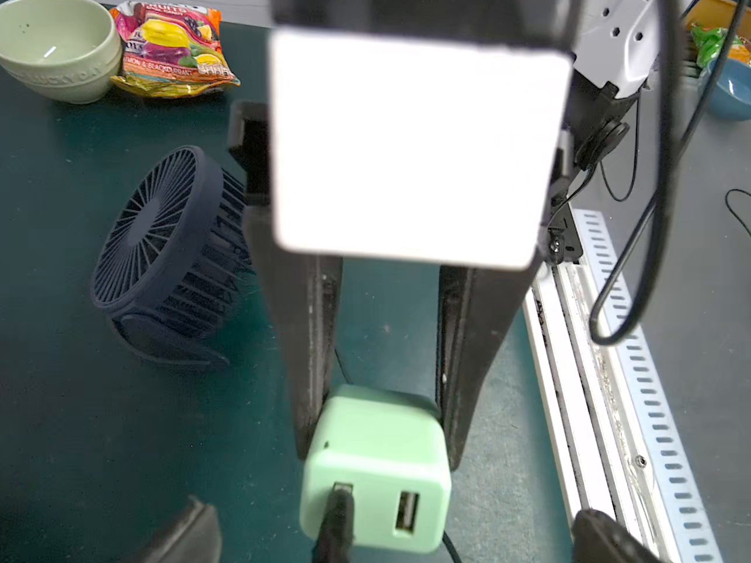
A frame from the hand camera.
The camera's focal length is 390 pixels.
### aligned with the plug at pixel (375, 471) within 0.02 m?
Yes.

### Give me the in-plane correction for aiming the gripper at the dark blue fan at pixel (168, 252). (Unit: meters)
Roughly 0.146 m to the left and 0.004 m up.

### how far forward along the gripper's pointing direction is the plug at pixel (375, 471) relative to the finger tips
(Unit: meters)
0.013 m forward.

